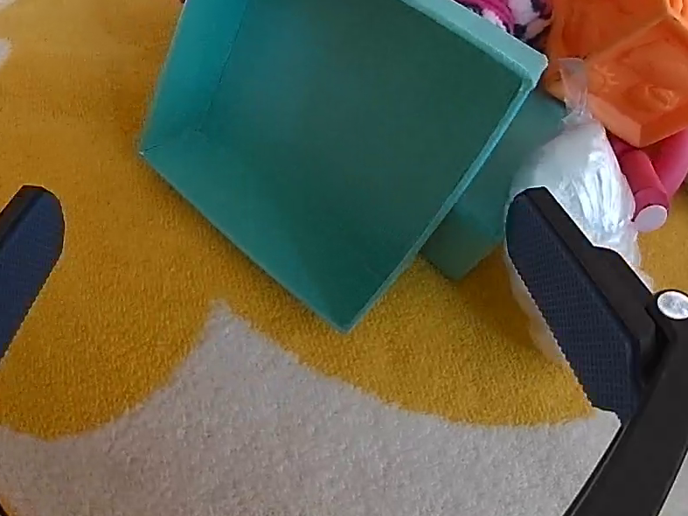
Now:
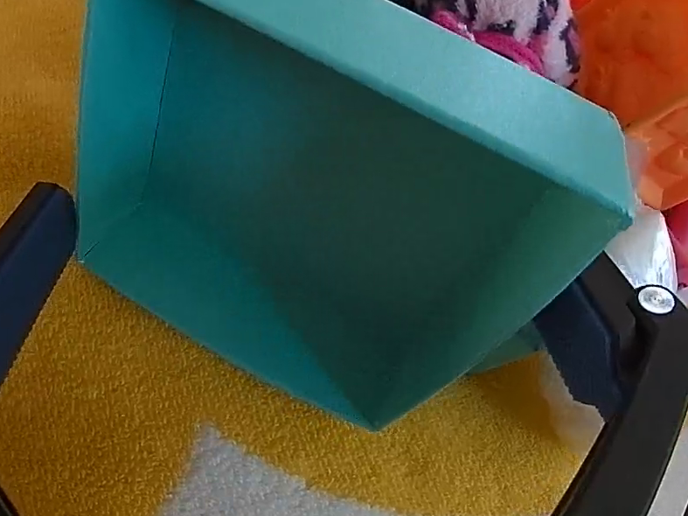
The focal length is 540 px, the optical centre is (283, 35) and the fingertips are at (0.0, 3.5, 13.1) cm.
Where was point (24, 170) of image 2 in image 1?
[95, 107]
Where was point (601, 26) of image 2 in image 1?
out of view
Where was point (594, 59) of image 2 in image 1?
[572, 3]
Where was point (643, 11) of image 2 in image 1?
out of view
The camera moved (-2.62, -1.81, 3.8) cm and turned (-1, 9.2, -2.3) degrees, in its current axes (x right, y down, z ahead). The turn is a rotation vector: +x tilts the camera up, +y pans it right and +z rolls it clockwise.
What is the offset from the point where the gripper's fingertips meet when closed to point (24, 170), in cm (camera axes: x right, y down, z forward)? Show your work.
In image 1: (95, 107)
Lens distortion: too large to triangulate
Estimated depth ≈ 13.6 cm
Right of the camera ≈ -7.3 cm
Down from the camera ≈ 3.8 cm
Offset = (right, down, depth) - fingertips = (-7.3, 3.8, 13.6) - (0.0, 3.5, 13.1) = (-7.3, 0.3, 0.5) cm
Between the fingers? no
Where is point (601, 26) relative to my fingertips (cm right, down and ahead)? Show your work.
In image 1: out of view, so can't triangulate
Estimated depth ≈ 15.5 cm
Right of the camera ≈ 10.4 cm
Down from the camera ≈ -0.3 cm
Offset = (right, down, depth) - fingertips = (10.4, -0.3, 15.5) - (0.0, 3.5, 13.1) = (10.4, -3.8, 2.4) cm
Between the fingers? no
